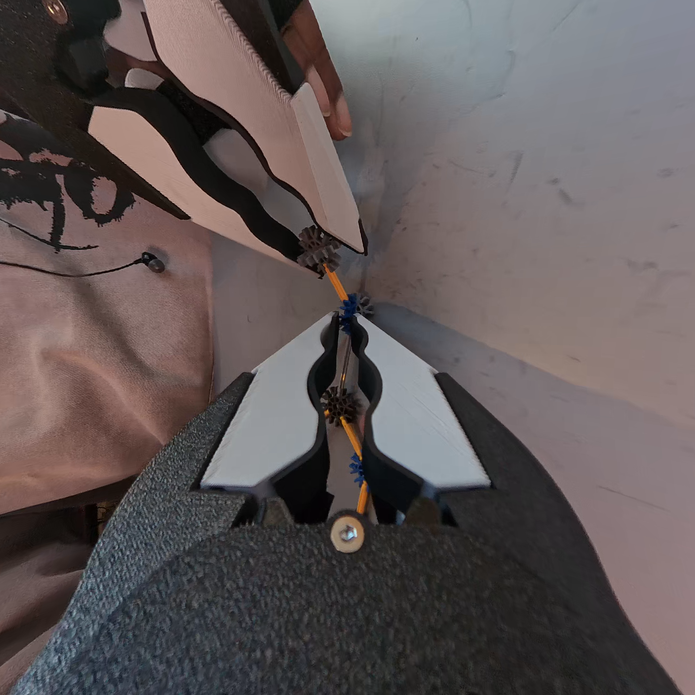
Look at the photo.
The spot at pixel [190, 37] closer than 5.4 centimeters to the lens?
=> No
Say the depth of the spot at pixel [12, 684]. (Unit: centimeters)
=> Roughly 18.0 centimeters from the viewpoint.
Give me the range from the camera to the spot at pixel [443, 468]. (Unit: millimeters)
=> Somewhere near 67 millimeters.
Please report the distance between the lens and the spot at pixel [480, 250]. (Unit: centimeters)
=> About 11.6 centimeters from the camera.
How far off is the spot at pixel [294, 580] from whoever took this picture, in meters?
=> Roughly 0.046 meters from the viewpoint.
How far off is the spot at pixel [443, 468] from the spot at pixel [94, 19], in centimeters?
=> That's roughly 16.1 centimeters.
